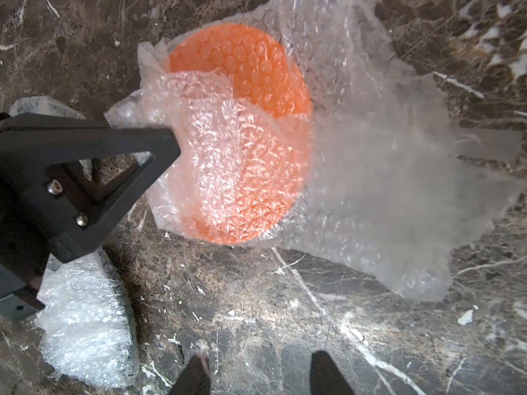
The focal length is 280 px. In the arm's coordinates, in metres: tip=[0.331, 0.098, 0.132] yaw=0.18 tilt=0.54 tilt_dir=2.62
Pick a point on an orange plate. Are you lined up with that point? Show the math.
Orange plate: pixel (261, 194)
Going straight down, the gripper lands at: (328, 264)
Gap right in the image ≈ -0.041 m
Gap up in the image ≈ 0.050 m
Image right, in the arm's axes = (cos(yaw), sin(yaw)) = (cos(0.18), sin(0.18)) = (0.984, 0.179)
Image up, in the arm's axes = (-sin(yaw), cos(yaw)) = (-0.179, 0.984)
Move = gap right × image right + gap up × image up = -0.041 × (0.984, 0.179) + 0.050 × (-0.179, 0.984) = (-0.049, 0.042) m
New position = tip + move = (0.331, 0.098) + (-0.049, 0.042) = (0.282, 0.140) m
Length of the move = √((-0.049)² + 0.042²) = 0.065 m
Lined up (within 0.02 m)? 0.065 ≥ 0.02, so no
